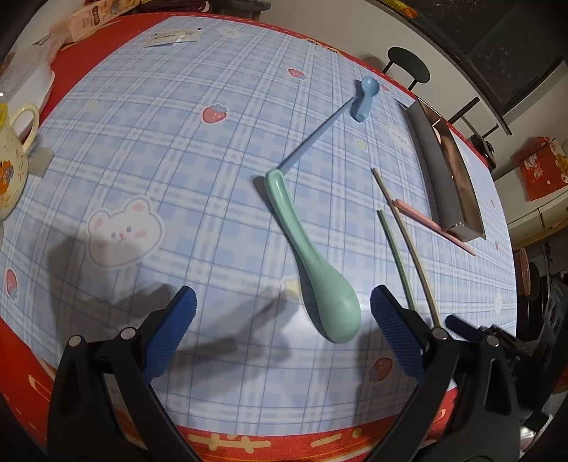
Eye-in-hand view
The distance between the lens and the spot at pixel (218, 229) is 6in.
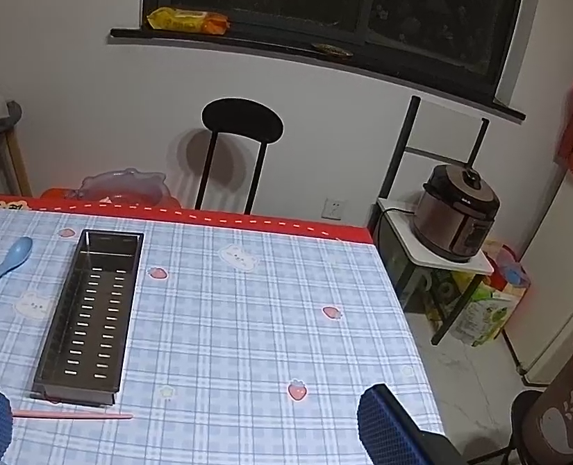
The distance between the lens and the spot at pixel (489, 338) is 71in.
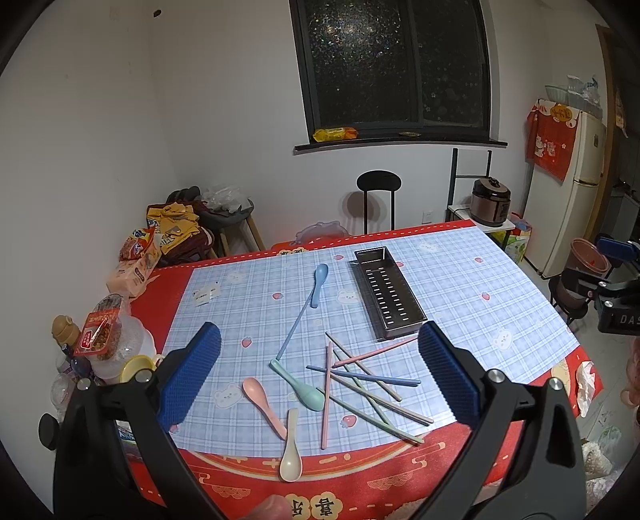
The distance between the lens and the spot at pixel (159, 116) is 41in.
